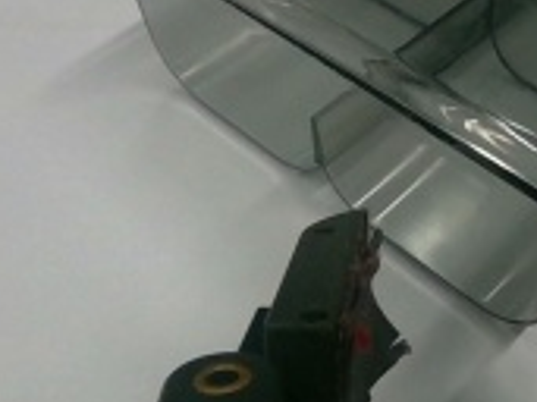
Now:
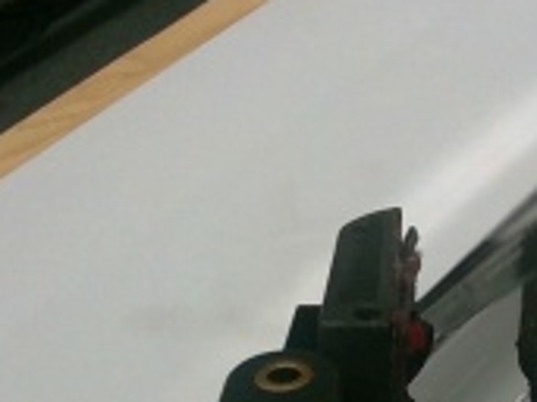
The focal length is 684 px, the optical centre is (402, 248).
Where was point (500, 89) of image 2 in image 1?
out of view
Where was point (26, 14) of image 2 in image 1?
out of view
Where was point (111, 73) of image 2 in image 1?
out of view
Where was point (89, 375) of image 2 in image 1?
out of view
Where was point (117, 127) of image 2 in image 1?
out of view
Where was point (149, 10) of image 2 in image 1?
out of view
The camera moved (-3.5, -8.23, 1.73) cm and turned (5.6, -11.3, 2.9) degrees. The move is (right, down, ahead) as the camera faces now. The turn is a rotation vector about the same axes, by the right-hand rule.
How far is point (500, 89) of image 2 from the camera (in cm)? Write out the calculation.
Same point in image 1: out of view, so can't triangulate
Depth by eye ≈ 27.0 cm
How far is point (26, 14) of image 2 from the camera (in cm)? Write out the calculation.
Same point in image 1: out of view, so can't triangulate
Depth by eye ≈ 177.4 cm
